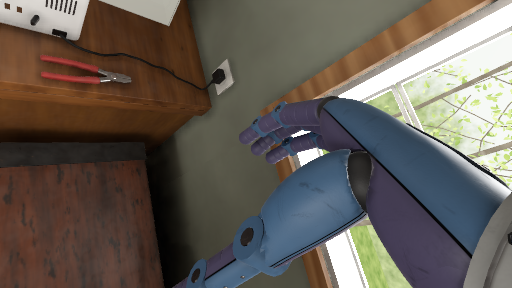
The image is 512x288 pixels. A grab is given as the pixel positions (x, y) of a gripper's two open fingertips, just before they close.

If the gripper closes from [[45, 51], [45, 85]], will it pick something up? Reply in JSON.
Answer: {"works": false, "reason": "off_balance"}

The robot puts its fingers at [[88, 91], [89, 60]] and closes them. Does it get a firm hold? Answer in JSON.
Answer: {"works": true}

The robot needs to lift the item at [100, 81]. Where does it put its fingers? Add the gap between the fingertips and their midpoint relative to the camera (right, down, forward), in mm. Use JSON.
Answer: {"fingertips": [[89, 62], [91, 88]], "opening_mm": 70, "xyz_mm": [-390, -161, 547]}

